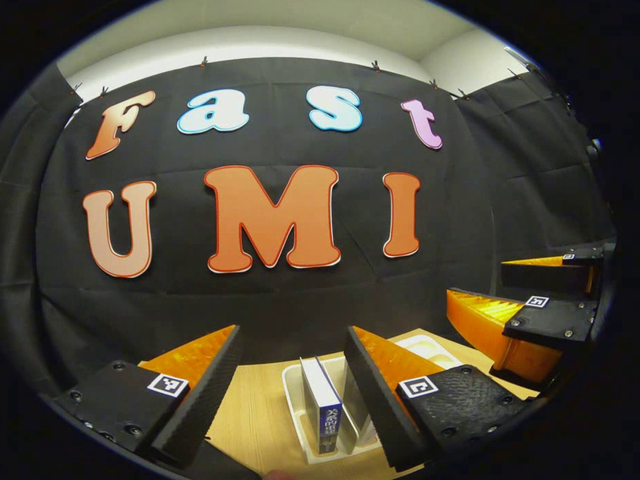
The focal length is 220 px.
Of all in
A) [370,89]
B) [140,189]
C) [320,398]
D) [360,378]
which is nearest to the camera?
[360,378]

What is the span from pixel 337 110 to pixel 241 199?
1.561 feet

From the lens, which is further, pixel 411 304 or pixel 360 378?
pixel 411 304

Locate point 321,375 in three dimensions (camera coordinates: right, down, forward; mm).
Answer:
(10, 247, 293)

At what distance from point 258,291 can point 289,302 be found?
9.7cm

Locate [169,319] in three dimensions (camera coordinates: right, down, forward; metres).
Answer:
(-0.443, 0.272, 0.502)

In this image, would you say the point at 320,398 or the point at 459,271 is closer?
the point at 320,398

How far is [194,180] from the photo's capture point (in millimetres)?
511

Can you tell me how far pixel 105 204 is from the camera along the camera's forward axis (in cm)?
42.7

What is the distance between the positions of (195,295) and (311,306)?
343 millimetres

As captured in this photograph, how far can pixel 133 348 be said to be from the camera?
458 mm

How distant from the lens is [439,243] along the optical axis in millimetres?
766

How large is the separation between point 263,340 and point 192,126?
78.5cm

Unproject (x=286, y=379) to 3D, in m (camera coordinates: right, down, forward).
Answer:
(-0.055, 0.309, 0.344)

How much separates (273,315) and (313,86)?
883mm

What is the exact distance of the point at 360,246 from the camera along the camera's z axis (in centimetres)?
66.2

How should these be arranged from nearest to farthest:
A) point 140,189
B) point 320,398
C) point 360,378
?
point 360,378, point 320,398, point 140,189

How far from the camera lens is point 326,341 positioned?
0.665 m

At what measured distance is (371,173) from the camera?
662 millimetres

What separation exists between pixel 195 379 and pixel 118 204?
0.693 m

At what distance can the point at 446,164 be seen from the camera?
0.781m

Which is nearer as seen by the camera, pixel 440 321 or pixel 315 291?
pixel 315 291

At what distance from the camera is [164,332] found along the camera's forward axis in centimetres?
49.8
